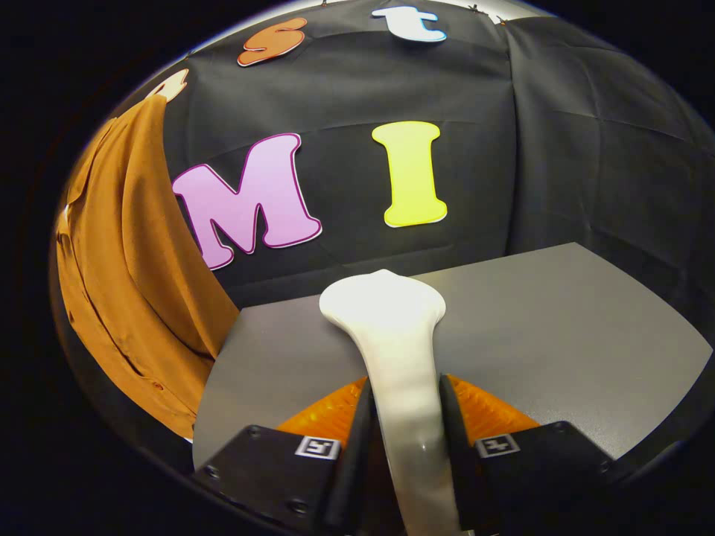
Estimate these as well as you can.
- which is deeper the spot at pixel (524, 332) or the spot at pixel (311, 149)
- From the camera's viewpoint, the farther of the spot at pixel (524, 332) and the spot at pixel (311, 149) is the spot at pixel (311, 149).
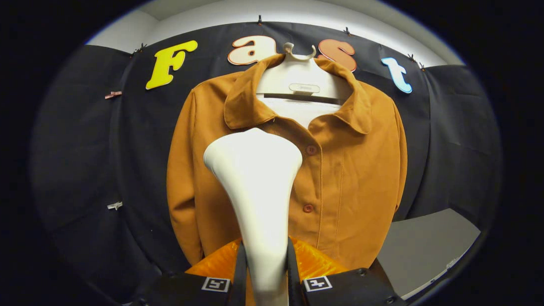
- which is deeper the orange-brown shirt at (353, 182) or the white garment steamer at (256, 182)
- From the camera's viewpoint, the farther of the orange-brown shirt at (353, 182) and the white garment steamer at (256, 182) is the orange-brown shirt.
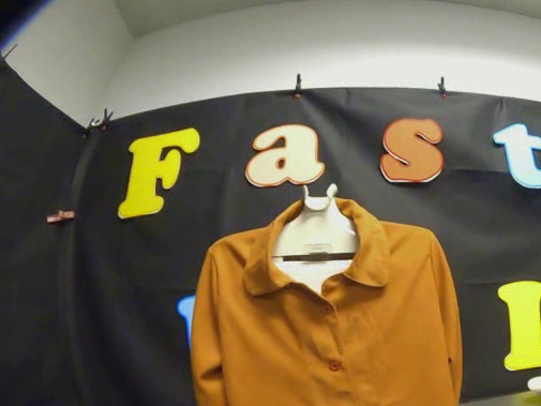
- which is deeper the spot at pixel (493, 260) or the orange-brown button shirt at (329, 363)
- From the camera's viewpoint, the farther of the spot at pixel (493, 260) and the orange-brown button shirt at (329, 363) is the spot at pixel (493, 260).
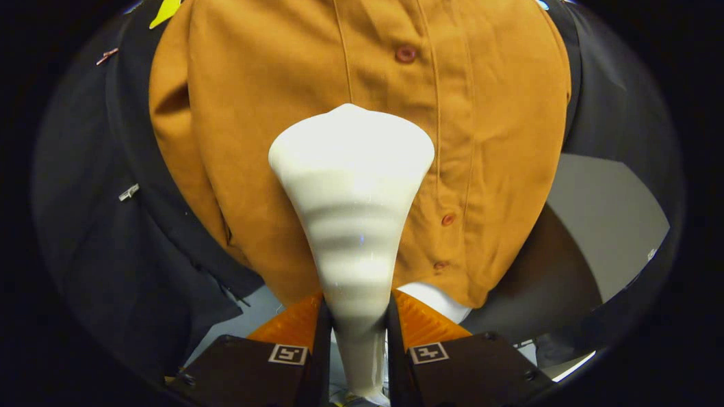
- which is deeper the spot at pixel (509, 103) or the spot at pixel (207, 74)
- From the camera's viewpoint, the farther of the spot at pixel (509, 103) and the spot at pixel (207, 74) is the spot at pixel (509, 103).
